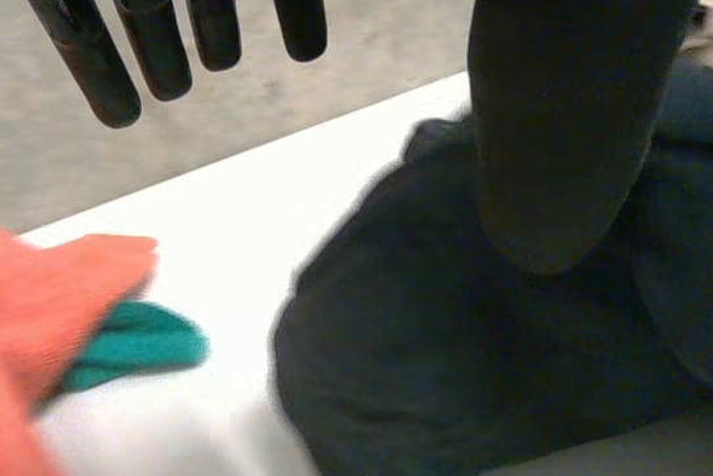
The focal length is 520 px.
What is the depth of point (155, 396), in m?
0.27
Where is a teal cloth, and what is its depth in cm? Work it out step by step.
Pixel: (141, 337)
Endpoints: (120, 303), (135, 371)
Size in the image = sqrt((135 - 120)**2 + (371 - 303)**2) = 70 px
Actual size ~ 4.3 cm
Distance = focal length * actual size / size in the image = 520 * 4.3 / 70 = 31.9 cm
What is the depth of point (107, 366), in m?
0.29
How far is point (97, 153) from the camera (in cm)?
63.1
